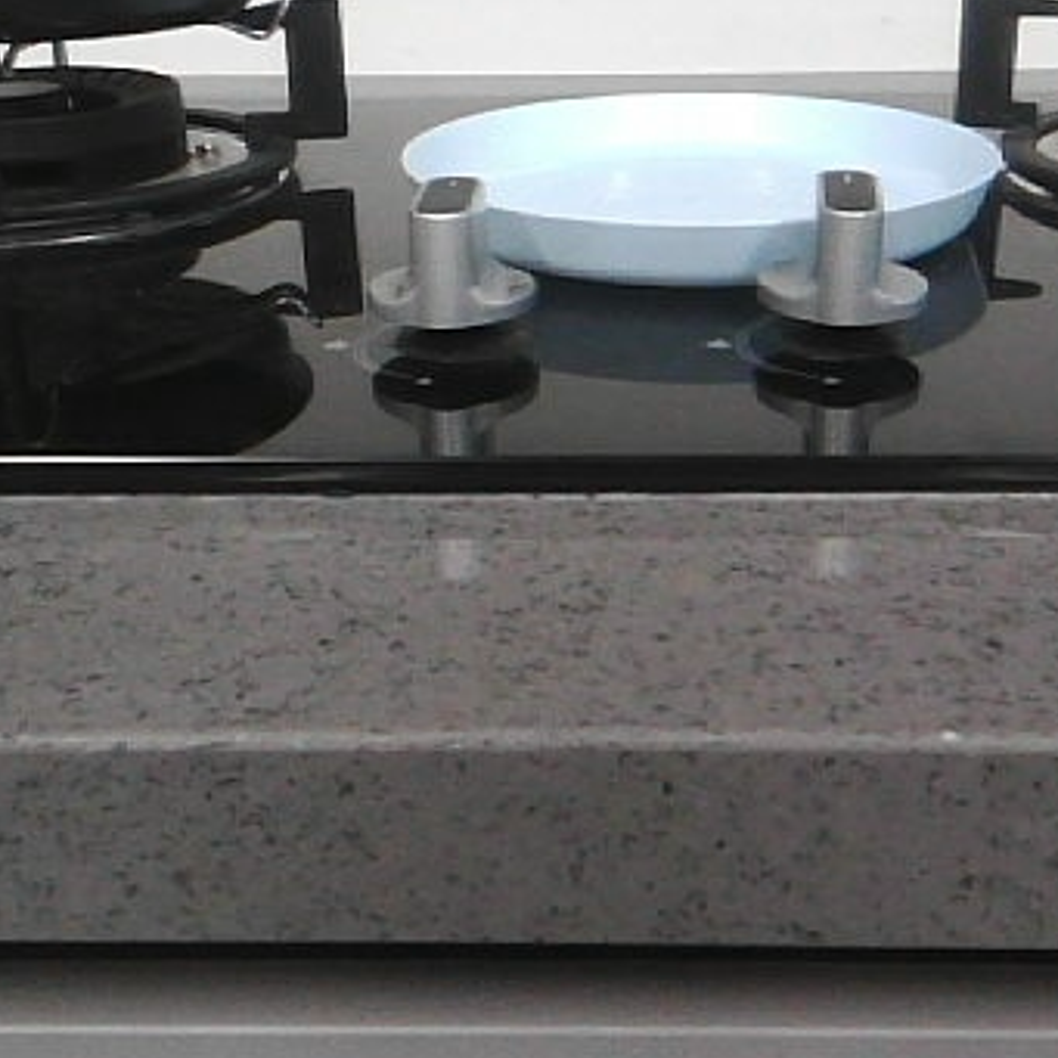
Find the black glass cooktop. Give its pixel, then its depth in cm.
(1047, 355), 83.5 cm
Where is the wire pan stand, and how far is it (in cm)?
(271, 23), 53.3 cm
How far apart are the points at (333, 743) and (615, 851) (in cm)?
4.8
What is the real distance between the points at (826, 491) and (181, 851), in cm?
14.4
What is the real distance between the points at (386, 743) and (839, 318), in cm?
16.3
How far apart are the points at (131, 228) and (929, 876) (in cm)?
33.3
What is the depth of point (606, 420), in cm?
86.4
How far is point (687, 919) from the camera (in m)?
0.246
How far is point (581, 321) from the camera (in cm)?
41.4
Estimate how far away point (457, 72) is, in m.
0.791
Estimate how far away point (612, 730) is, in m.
0.235
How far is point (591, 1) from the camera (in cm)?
77.5
